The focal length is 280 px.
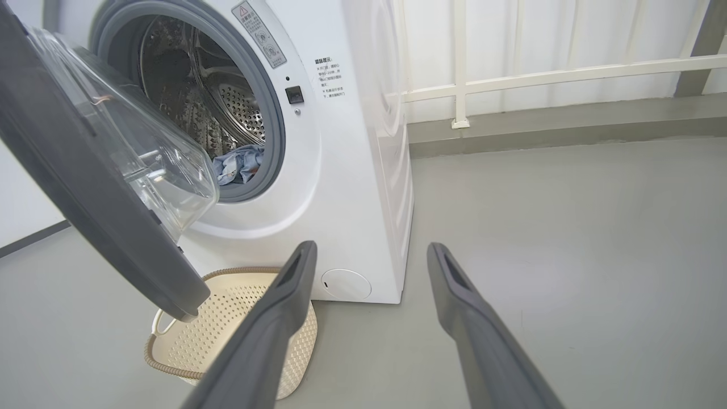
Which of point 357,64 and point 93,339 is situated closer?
point 357,64

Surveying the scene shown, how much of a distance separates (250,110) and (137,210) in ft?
1.895

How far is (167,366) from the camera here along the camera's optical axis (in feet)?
1.549

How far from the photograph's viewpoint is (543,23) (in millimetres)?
944

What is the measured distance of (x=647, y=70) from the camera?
3.045 feet

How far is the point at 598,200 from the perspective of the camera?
72.9cm

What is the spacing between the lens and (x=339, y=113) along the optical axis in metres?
0.361

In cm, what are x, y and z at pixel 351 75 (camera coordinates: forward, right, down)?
(33.2, -1.4, -15.6)

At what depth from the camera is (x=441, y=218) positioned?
79.9 centimetres

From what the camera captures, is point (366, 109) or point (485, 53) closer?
point (366, 109)

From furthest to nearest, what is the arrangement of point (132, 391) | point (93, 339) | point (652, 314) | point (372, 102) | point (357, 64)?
1. point (93, 339)
2. point (132, 391)
3. point (652, 314)
4. point (372, 102)
5. point (357, 64)

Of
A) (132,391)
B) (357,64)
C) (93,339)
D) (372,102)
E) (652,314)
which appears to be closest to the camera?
(357,64)

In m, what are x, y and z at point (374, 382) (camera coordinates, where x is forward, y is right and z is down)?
(0.469, 0.019, 0.305)

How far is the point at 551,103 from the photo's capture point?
112.5 centimetres

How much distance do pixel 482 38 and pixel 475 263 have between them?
0.853 meters

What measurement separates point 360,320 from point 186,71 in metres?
0.678

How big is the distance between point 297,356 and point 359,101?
41.3 centimetres

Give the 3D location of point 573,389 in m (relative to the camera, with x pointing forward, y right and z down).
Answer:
(0.396, 0.313, 0.275)

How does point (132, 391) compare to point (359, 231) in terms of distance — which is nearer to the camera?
point (359, 231)

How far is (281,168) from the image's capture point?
1.491ft

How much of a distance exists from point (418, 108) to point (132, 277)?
115.1 centimetres

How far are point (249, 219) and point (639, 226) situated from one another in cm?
87.1

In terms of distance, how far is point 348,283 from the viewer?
0.553m
